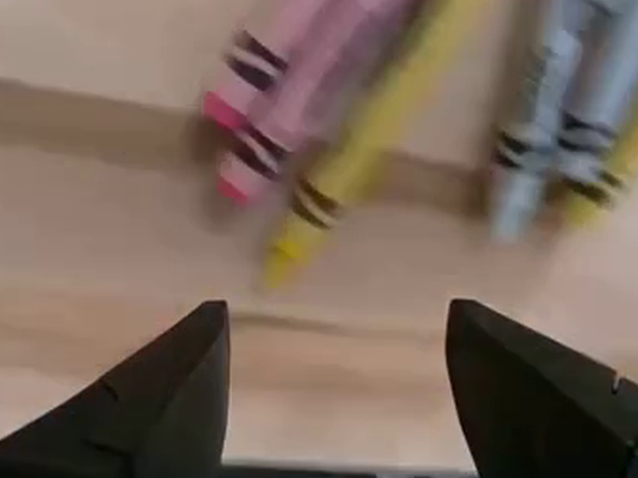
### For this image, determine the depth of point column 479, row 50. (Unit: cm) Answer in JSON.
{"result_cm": 11.4}

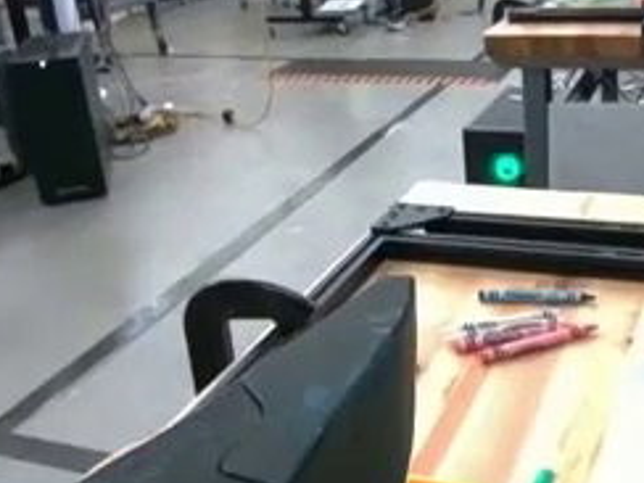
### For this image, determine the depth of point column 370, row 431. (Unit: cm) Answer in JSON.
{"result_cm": 8.0}

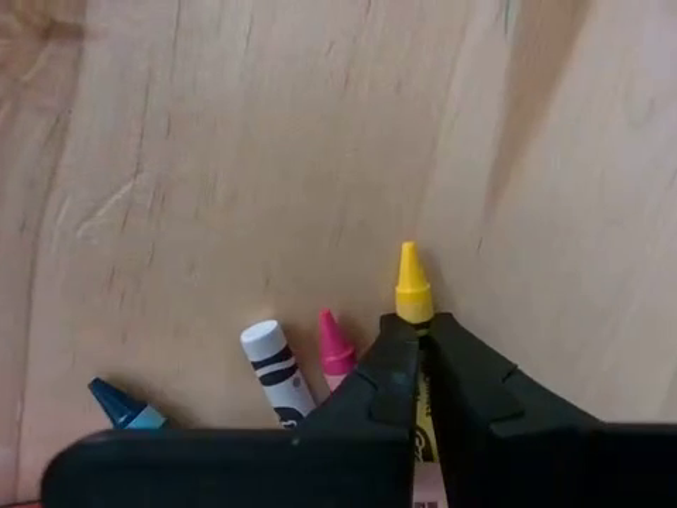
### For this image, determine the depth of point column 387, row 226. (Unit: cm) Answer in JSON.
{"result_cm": 10.4}

